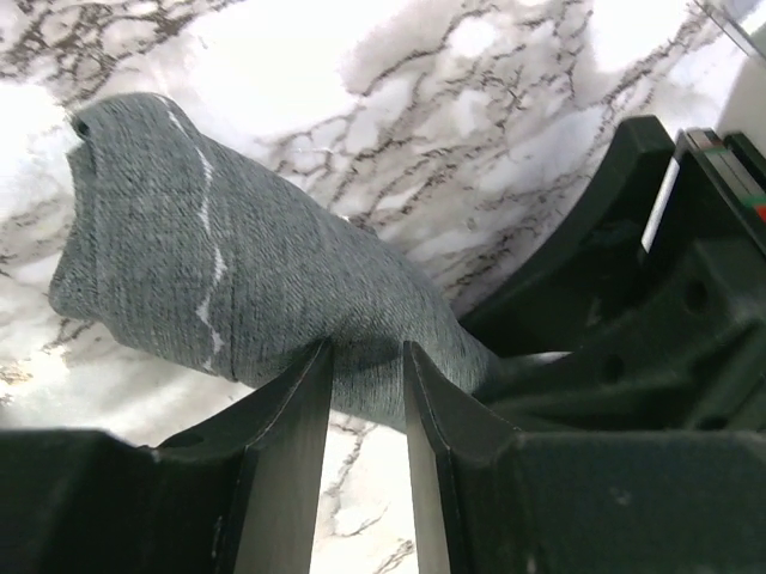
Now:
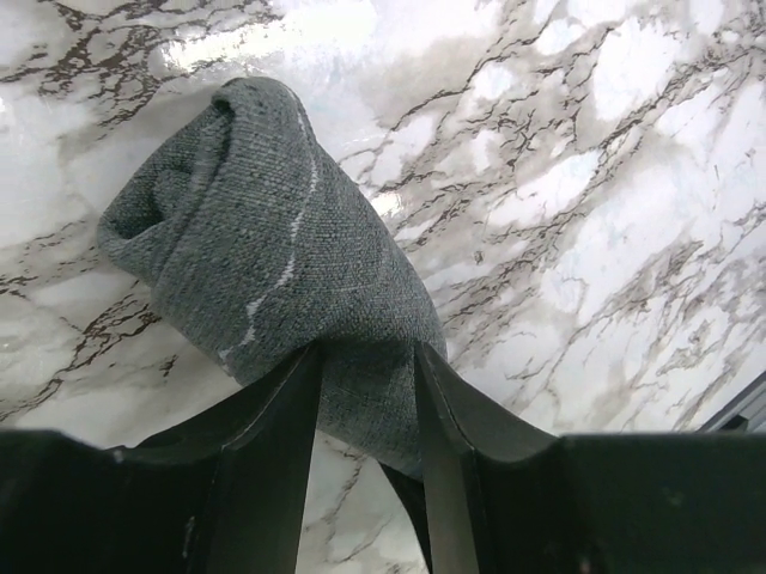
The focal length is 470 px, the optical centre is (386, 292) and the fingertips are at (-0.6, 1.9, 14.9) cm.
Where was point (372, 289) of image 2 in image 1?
[323, 260]
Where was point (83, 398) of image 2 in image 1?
[74, 371]
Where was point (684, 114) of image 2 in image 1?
[703, 61]
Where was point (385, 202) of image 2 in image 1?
[363, 171]
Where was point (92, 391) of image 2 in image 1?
[83, 364]
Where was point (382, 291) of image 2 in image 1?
[335, 261]
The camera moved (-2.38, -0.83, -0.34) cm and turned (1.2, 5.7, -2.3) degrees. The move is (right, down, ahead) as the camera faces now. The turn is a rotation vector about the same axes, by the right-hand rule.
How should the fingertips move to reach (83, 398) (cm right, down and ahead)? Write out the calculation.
Match in image 1: (74, 371)
Lens distortion: small
Without the rotation = (74, 371) rotated by (-1.2, -5.7, 2.3) degrees = (-3, 373)
Parallax in x = -3 - 83 = -86 px
Pixels from centre = -3 - 386 = -389 px
Depth = (focal length * move right - pixels from centre * move ahead) / parallax = (470 * (-2.38) - (-389) * (-0.34)) / (-86) = (-1118.6 - 132.26) / (-86) = -1250.86 / (-86) = 14.5 cm
Right of the camera ≈ -9.5 cm
Down from the camera ≈ 3.3 cm
From the fingertips = (right, down, depth) - fingertips = (-9.5, 3.3, 14.5) - (-0.6, 1.9, 14.9) = (-8.9, 1.4, -0.4) cm
If I closed now, would that point be between the fingertips? no
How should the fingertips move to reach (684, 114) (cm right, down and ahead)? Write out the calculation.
Match in image 1: (703, 61)
Lens distortion: small
Without the rotation = (703, 61) rotated by (-1.2, -5.7, 2.3) degrees = (645, 97)
Parallax in x = 645 - 684 = -39 px
Pixels from centre = 645 - 386 = 259 px
Depth = (focal length * move right - pixels from centre * move ahead) / parallax = (470 * (-2.38) - 259 * (-0.34)) / (-39) = (-1118.6 - (-88.06)) / (-39) = -1030.54 / (-39) = 26.4 cm
Right of the camera ≈ 17.0 cm
Down from the camera ≈ -10.2 cm
From the fingertips = (right, down, depth) - fingertips = (17.0, -10.2, 26.4) - (-0.6, 1.9, 14.9) = (17.6, -12.1, 11.5) cm
If I closed now, would that point be between the fingertips? no
